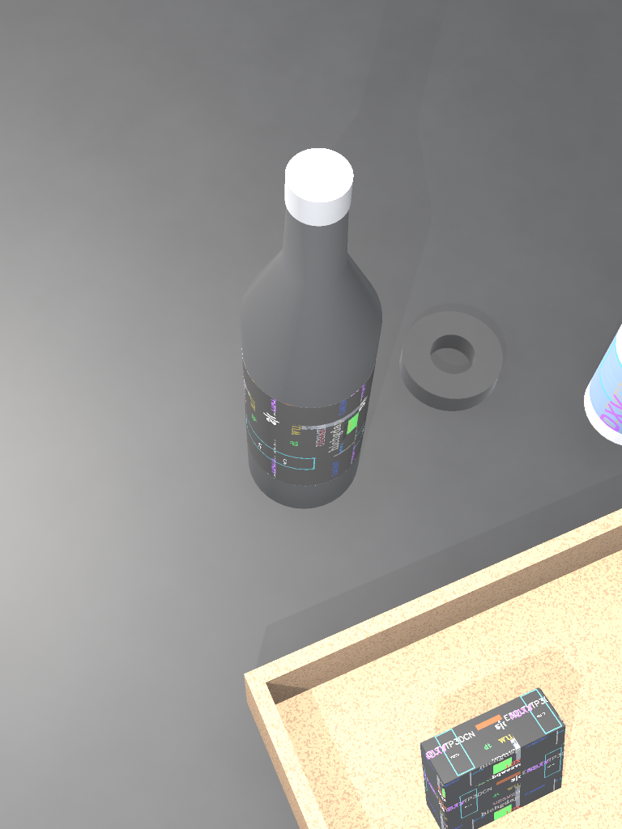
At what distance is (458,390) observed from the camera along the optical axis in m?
0.746

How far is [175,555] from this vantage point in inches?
27.82

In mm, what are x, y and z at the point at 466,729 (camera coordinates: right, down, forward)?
(86, 174, 594)

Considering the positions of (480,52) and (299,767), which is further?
(480,52)

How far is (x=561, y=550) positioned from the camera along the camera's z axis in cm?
63.7

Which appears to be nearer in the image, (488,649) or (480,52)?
(488,649)

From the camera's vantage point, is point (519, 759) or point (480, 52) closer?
point (519, 759)

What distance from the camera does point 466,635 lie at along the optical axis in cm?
68.6

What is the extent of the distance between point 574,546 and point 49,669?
33.1 centimetres

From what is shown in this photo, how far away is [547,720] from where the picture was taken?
0.592m

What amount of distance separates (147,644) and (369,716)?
146 millimetres

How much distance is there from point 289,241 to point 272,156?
37.7cm

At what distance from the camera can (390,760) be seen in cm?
65.0

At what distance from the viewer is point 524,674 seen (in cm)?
67.5

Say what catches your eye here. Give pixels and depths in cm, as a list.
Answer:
- box (494, 763): 58.2 cm
- bottle (309, 343): 54.4 cm

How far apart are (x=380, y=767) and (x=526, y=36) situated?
2.037 ft

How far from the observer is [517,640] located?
0.685 metres

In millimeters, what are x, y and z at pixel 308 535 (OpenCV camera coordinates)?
(-1, 80, 716)
